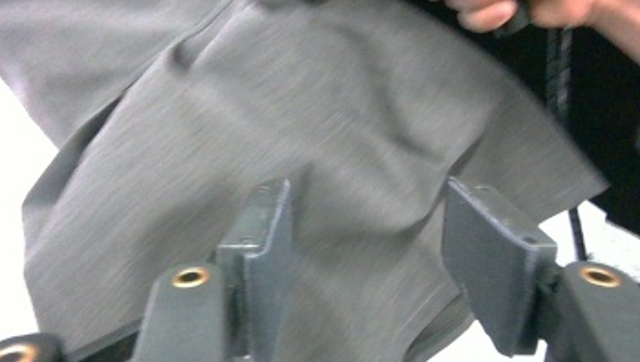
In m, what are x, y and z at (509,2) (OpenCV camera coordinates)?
(0.116, -0.109, 0.237)

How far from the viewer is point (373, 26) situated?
0.287 meters

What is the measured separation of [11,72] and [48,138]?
6.2 cm

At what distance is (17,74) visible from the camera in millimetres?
287

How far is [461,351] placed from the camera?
28.2cm

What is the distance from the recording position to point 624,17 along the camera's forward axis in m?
0.221

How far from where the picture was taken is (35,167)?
0.945 ft

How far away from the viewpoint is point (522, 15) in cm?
24.4

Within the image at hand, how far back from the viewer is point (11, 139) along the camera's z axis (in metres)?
0.295

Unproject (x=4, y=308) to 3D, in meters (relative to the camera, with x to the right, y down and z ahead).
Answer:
(-0.185, 0.075, 0.240)

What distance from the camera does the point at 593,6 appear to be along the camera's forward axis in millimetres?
227

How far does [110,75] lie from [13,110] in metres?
0.102

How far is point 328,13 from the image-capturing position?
28.5 cm

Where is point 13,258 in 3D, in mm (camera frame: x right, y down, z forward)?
(-191, 49, 254)

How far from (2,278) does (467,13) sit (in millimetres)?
334
